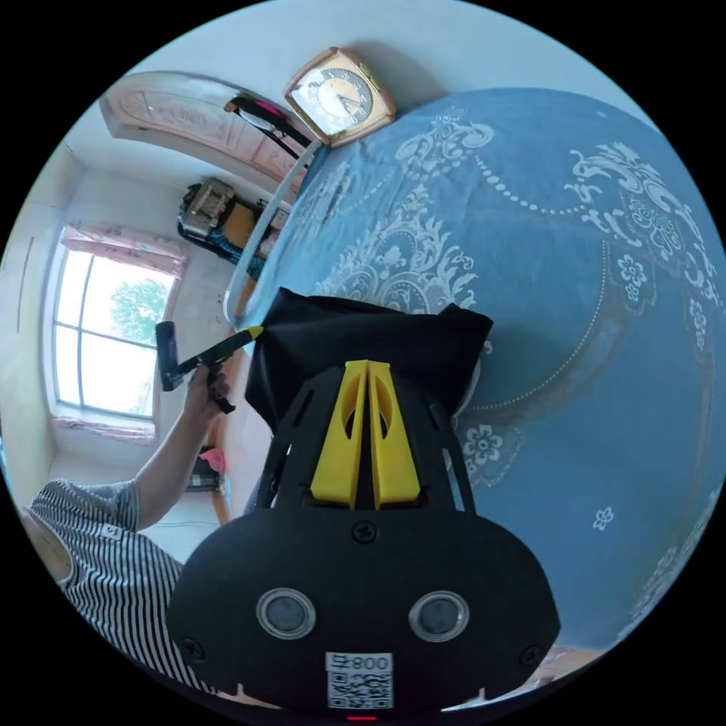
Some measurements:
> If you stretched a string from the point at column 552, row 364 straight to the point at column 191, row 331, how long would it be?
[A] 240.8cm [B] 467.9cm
B
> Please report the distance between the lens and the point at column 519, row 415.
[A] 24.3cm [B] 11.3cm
A
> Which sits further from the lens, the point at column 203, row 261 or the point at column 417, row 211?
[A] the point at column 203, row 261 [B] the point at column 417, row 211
A
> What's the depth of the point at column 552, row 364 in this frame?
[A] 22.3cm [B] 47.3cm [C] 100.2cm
A
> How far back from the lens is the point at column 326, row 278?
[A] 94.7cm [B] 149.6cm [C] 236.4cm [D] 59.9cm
D
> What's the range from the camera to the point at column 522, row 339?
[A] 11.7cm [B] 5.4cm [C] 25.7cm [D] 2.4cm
C
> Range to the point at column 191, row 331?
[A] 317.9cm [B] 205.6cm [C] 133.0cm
A
